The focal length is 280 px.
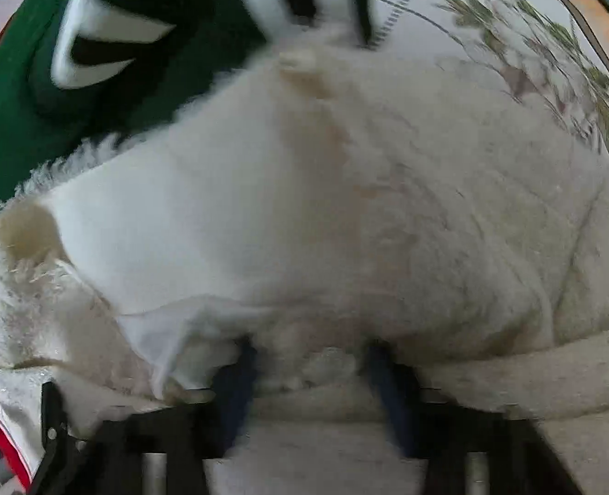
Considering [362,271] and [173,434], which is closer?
[173,434]

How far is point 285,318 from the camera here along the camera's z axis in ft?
0.305

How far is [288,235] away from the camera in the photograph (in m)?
0.089

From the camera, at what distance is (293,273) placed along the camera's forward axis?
0.090m

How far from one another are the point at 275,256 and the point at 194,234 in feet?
0.100

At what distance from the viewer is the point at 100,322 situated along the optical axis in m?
0.107

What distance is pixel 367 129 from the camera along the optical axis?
84 mm

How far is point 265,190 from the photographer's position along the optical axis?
88 millimetres

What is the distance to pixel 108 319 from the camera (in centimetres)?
10.7

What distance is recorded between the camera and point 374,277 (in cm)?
8.7

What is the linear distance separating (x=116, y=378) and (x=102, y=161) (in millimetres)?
100

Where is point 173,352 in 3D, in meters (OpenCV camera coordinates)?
(-0.051, 0.039, 0.097)

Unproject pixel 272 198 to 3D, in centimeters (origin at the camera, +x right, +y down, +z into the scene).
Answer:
(-1.0, -1.5, 8.8)

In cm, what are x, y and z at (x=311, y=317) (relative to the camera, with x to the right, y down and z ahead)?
(0.2, 2.3, 9.1)

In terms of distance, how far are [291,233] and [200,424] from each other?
64 mm

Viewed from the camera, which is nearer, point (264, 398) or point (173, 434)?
point (173, 434)

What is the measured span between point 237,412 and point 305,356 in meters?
0.030

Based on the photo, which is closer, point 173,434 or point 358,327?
point 173,434

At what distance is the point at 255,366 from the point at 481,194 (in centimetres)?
9.7

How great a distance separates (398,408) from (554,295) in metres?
0.072

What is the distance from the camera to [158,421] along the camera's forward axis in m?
0.063
